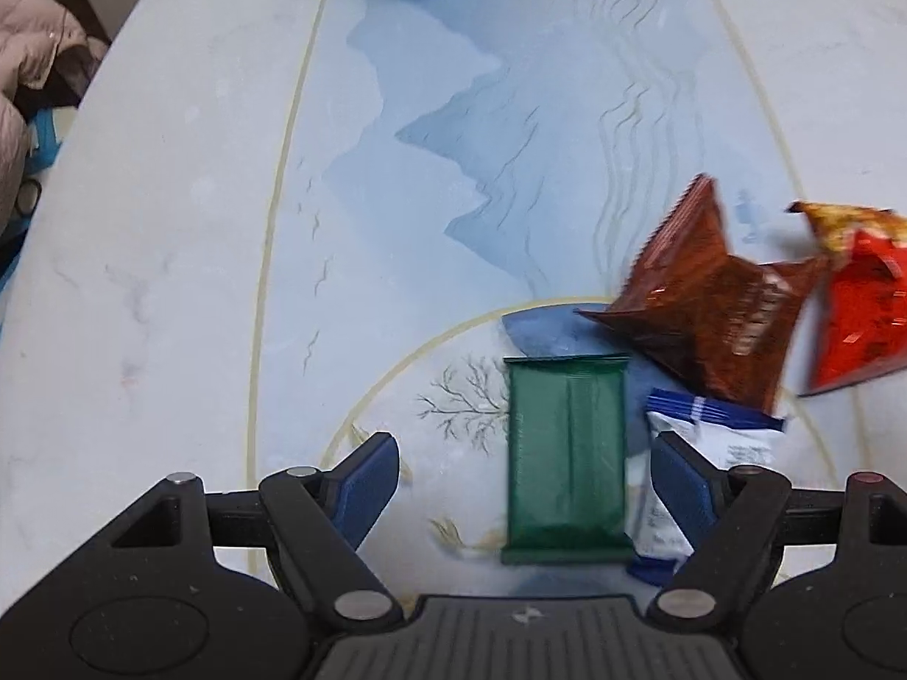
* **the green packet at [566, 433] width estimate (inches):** 1.9
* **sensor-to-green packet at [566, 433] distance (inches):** 8.8
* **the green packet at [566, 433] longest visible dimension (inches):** 3.4
